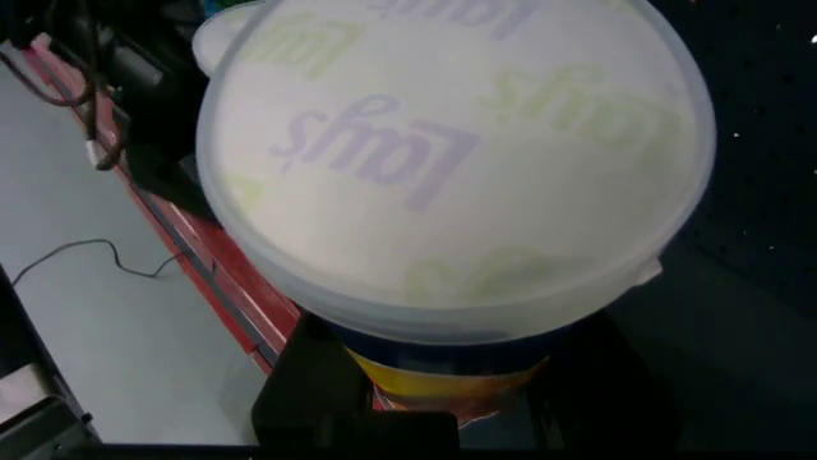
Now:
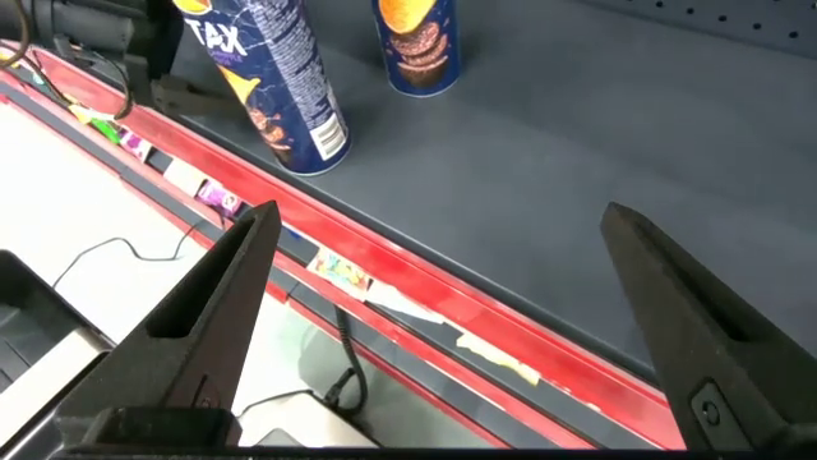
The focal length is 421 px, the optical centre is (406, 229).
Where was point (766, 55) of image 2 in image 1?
[760, 300]
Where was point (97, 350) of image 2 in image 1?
[45, 394]
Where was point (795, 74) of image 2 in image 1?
[784, 329]
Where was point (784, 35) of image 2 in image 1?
[778, 286]
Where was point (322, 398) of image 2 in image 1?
out of view
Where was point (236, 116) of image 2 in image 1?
hidden
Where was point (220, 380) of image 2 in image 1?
on the gripper
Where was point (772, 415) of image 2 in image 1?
on the gripper
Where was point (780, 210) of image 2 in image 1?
out of view
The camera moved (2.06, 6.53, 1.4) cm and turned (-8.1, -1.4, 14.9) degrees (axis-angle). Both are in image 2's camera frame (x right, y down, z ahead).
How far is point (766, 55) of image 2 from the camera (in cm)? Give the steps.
In image 1: (760, 300)
Lens distortion: small
With the camera's turn undone = (760, 300) rotated by (8.1, 1.4, -14.9) degrees = (777, 145)
Shift in y = 145 − 55 = 90 px
Pixels from centre = 145 − 229 = -84 px
Depth = (focal length × move down − pixels from centre × move ahead) ÷ shift = (421 × 6.53 − (-84) × 1.4) ÷ 90 = (2749.13 − (-117.6)) ÷ 90 = 2866.73 ÷ 90 = 31.9 cm
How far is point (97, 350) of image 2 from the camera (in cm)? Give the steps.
In image 1: (45, 394)
Lens distortion: small
With the camera's turn undone = (45, 394) rotated by (8.1, 1.4, -14.9) degrees = (125, 405)
Shift in y = 405 − 350 = 55 px
Pixels from centre = 405 − 229 = 176 px
Depth = (focal length × move down − pixels from centre × move ahead) ÷ shift = (421 × 6.53 − 176 × 1.4) ÷ 55 = (2749.13 − 246.4) ÷ 55 = 2502.73 ÷ 55 = 45.5 cm
